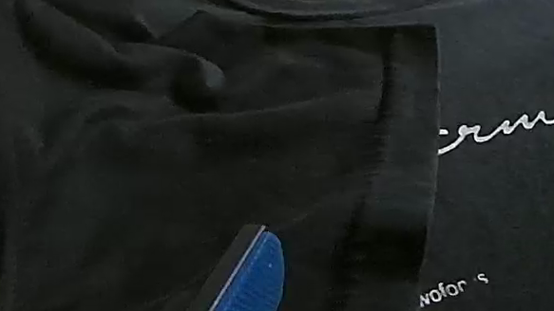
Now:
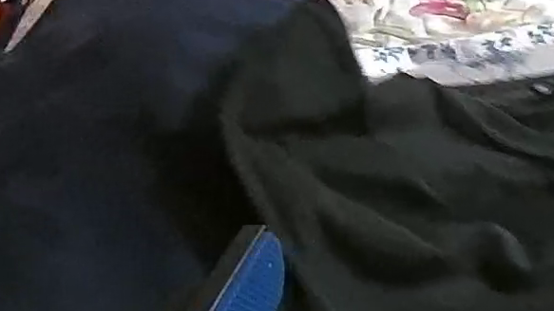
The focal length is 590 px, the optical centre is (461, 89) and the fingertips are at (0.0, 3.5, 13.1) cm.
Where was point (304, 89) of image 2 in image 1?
out of view
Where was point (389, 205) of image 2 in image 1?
[103, 31]
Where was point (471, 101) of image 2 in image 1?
out of view
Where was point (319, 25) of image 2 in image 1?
out of view
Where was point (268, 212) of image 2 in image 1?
out of view
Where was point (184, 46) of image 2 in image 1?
out of view
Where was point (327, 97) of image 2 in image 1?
out of view
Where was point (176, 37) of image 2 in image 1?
out of view
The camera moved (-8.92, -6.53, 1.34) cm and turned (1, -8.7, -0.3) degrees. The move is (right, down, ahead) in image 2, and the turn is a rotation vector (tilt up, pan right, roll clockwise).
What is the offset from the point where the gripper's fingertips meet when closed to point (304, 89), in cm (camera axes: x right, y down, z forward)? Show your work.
Match in image 1: out of view, so can't triangulate
Depth ≈ 20.5 cm
Right of the camera = (x - centre x) × depth / focal length = (304 - 461) × 20.5 / 590 = -5.5 cm
Down from the camera = (y - centre y) × depth / focal length = (89 - 89) × 20.5 / 590 = 0.0 cm
From the fingertips = (right, down, depth) - fingertips = (-5.5, 0.0, 20.5) - (0.0, 3.5, 13.1) = (-5.5, -3.5, 7.4) cm
Between the fingers? no
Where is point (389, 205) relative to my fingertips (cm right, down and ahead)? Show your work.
Match in image 1: (103, 31)
Lens distortion: too large to triangulate
Depth ≈ 22.0 cm
Right of the camera = (x - centre x) × depth / focal length = (389 - 461) × 22.0 / 590 = -2.7 cm
Down from the camera = (y - centre y) × depth / focal length = (205 - 89) × 22.0 / 590 = 4.3 cm
From the fingertips = (right, down, depth) - fingertips = (-2.7, 4.3, 22.0) - (0.0, 3.5, 13.1) = (-2.7, 0.8, 8.9) cm
Between the fingers? no
